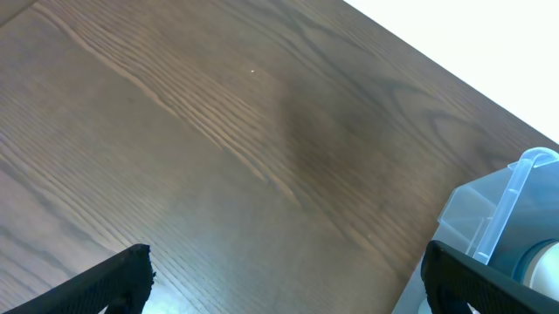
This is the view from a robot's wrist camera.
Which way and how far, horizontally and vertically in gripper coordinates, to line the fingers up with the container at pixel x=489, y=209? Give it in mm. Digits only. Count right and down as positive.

(235, 120)

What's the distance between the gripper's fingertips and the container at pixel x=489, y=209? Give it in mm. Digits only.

324

